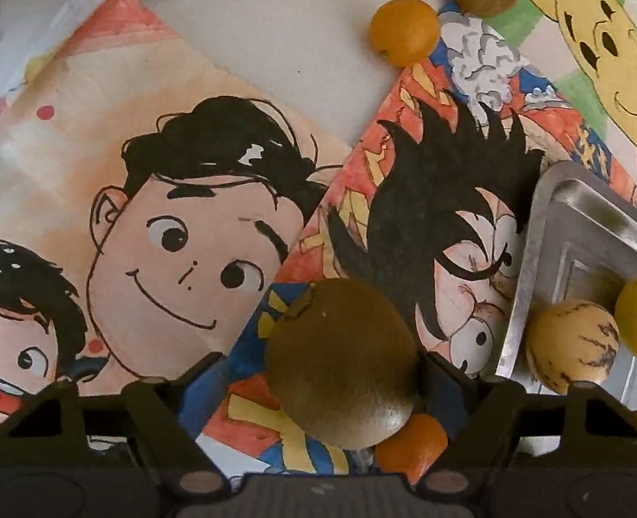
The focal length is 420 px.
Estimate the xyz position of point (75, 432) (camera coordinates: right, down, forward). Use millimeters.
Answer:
(-48, 34, 67)

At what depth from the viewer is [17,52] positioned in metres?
0.09

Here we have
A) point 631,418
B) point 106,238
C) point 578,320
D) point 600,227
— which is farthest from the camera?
point 600,227

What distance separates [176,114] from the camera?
0.16 metres

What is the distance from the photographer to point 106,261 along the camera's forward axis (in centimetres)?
14.8

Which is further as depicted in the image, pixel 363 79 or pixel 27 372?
pixel 363 79

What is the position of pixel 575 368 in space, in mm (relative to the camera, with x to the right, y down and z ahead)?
(124, 53, 170)

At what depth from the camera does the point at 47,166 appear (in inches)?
5.35

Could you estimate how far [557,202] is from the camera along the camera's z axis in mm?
214

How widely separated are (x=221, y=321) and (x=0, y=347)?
0.315ft

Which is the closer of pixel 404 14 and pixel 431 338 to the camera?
pixel 404 14

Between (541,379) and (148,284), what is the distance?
19.1cm

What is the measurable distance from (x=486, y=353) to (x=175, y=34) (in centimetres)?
21.1

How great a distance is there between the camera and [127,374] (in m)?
0.15

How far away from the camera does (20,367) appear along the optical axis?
13.4cm

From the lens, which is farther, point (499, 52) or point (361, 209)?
point (499, 52)

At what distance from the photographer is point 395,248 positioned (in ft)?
0.60

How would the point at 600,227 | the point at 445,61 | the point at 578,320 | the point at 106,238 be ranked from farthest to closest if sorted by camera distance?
the point at 600,227 > the point at 445,61 > the point at 578,320 > the point at 106,238

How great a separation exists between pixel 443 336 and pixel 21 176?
198 millimetres

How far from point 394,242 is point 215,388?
100 mm

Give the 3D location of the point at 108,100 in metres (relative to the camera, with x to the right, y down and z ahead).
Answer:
(-0.084, -0.063, 0.143)

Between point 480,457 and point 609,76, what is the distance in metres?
0.33

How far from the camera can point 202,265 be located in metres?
0.16
